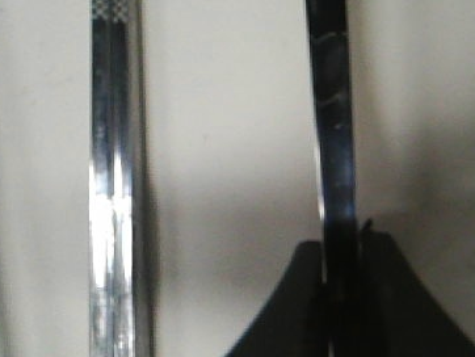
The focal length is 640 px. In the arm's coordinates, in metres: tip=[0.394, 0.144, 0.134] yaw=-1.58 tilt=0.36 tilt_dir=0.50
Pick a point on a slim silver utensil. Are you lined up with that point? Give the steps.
Slim silver utensil: pixel (121, 341)
Spot straight below the gripper: (362, 266)
Gap right in the picture ≈ -0.053 m
Gap up in the picture ≈ -0.017 m
Picture right, in the arm's axes = (cos(yaw), sin(yaw)) = (cos(-1.58), sin(-1.58)) = (-0.009, -1.000)
Picture up, in the arm's axes = (-sin(yaw), cos(yaw)) = (1.000, -0.009)
Move = gap right · picture right + gap up · picture up = -0.053 · (-0.009, -1.000) + (-0.017) · (1.000, -0.009) = (-0.017, 0.053) m
Goal = tip + move = (0.394, 0.144) + (-0.017, 0.053) = (0.377, 0.197) m
Length of the move = √((-0.017)² + 0.053²) = 0.056 m
Lined up (within 0.02 m)? 0.056 ≥ 0.02, so no
